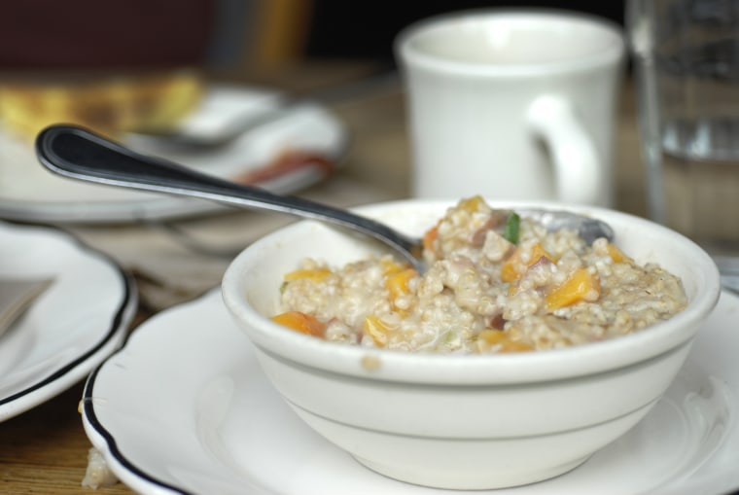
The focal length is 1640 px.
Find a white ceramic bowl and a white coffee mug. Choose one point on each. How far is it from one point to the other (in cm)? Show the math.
White ceramic bowl: pixel (464, 391), depth ≈ 41.1 cm
White coffee mug: pixel (512, 105), depth ≈ 63.7 cm
Gap across the image ≈ 9.6 cm
Depth gap = 63.7 − 41.1 = 22.6 cm
Distance = √(gap across the image² + depth gap²) = √(9.6² + 22.6²) = 24.6 cm
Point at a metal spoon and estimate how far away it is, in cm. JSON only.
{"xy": [192, 183], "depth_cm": 51.7}
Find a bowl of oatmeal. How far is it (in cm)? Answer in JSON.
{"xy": [471, 337], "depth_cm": 45.1}
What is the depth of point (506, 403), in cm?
41.3
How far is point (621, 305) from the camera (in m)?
0.451
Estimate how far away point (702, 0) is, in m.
0.636
